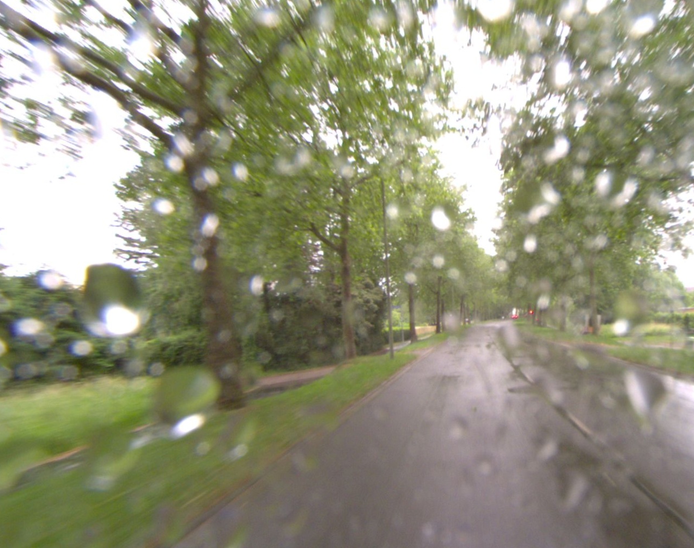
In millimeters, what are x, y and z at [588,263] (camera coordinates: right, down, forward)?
(17620, -931, 33334)

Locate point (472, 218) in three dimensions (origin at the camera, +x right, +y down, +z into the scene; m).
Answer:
(11.21, -4.84, 42.20)

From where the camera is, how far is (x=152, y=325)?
3881 cm

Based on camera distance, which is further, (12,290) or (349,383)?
(12,290)

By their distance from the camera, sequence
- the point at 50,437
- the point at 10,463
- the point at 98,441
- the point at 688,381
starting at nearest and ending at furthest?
the point at 688,381 < the point at 10,463 < the point at 50,437 < the point at 98,441

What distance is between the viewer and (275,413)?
9.31 m

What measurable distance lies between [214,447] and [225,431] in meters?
1.19

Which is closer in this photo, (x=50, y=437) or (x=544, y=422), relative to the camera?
(x=544, y=422)

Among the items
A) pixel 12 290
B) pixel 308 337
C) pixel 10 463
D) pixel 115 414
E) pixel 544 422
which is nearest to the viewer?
pixel 544 422

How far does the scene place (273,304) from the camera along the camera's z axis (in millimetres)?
34199

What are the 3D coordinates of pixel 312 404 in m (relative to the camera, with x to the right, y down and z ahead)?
(-0.55, 2.60, 10.12)

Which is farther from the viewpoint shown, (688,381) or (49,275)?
(49,275)

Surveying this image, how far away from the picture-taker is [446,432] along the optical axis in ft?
23.9

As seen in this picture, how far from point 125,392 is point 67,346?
20.2ft

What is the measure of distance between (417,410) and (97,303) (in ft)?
76.7

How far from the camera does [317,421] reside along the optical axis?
843 cm

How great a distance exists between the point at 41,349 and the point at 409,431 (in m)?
21.9

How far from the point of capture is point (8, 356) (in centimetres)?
2419

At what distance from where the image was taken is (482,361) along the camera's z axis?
19.7 m

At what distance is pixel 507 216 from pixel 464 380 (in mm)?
22516

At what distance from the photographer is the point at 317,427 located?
26.0 ft

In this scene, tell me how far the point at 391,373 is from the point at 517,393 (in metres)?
5.18

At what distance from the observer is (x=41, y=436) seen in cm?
1396
